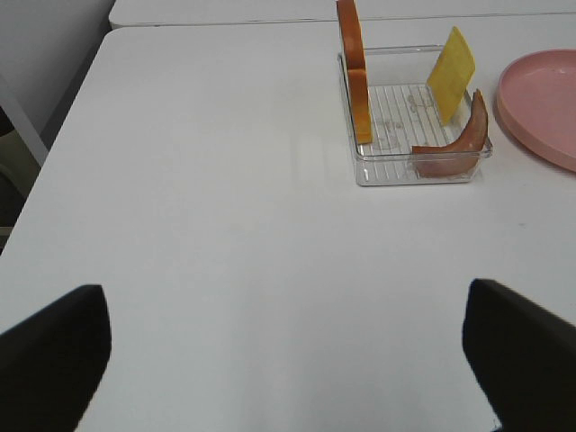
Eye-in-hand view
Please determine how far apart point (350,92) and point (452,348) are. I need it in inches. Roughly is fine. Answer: 10 in.
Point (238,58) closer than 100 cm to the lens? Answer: Yes.
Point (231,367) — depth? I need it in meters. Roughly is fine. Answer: 0.35 m.
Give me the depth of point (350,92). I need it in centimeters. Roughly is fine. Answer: 45 cm.
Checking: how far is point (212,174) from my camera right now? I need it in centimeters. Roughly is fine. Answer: 49 cm.
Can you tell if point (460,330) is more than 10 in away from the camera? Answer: Yes.
